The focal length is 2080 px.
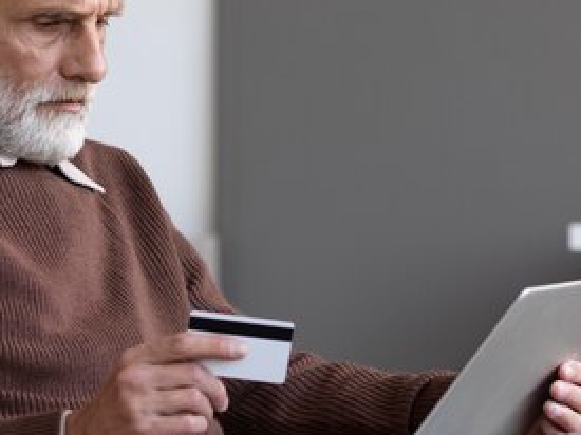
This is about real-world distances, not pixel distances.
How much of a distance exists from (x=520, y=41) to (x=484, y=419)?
7.39 feet

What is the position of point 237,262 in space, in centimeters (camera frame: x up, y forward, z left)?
(-10, 454, 12)

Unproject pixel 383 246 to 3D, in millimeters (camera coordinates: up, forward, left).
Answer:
(-62, 4485, -201)

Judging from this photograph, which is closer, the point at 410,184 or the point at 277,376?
the point at 277,376

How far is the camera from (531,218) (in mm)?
4395

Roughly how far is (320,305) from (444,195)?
367 mm

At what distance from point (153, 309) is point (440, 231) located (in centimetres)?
187

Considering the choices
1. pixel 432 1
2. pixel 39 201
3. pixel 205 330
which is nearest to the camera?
pixel 205 330

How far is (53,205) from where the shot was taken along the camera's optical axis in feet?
8.38

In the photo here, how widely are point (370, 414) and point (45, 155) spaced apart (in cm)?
52

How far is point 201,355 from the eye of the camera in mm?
2008

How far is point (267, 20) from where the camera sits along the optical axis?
14.8 ft

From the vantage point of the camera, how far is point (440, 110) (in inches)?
175

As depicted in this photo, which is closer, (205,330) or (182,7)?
(205,330)

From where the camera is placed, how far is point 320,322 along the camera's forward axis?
4.53m

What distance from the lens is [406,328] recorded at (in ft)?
14.7

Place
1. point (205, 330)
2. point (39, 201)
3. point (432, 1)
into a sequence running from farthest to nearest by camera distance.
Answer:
point (432, 1), point (39, 201), point (205, 330)

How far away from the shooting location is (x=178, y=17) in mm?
4550

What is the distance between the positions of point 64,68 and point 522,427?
0.71 metres

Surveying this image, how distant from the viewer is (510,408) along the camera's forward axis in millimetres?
2285

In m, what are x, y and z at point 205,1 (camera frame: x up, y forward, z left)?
(0.47, 4.55, 0.18)

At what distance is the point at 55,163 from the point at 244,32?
6.41 ft

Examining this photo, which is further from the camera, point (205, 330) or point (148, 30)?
point (148, 30)
